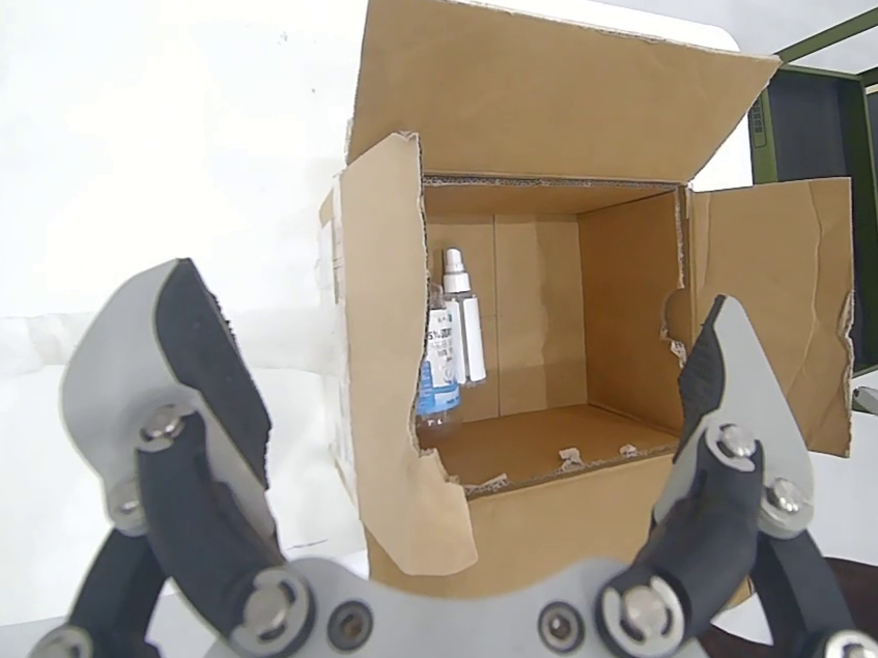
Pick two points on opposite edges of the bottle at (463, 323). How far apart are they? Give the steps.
Actual size ≈ 13.8 cm
Edges: (450, 247), (475, 384)
Size in the image = sqrt((475 - 450)^2 + (384 - 247)^2) = 139 px
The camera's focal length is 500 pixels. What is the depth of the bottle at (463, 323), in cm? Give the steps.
Depth = focal length * actual size / size in the image = 500 * 13.8 / 139 = 49.6 cm
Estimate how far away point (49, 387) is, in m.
0.390
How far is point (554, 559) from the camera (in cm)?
35.6
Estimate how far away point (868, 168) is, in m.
1.053
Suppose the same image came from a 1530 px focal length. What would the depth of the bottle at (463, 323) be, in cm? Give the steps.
Depth = focal length * actual size / size in the image = 1530 * 13.8 / 139 = 151.9 cm
